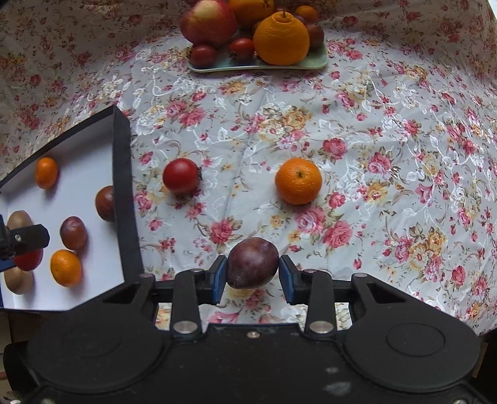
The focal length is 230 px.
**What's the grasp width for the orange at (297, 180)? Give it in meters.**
around 0.038 meters

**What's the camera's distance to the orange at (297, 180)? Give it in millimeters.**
around 184 millimeters

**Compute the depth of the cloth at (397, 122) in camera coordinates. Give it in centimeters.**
around 22.4 centimeters

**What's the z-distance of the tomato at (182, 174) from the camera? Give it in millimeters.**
around 198 millimeters

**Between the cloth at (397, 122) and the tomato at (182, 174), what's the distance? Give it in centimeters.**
around 24.4 centimeters

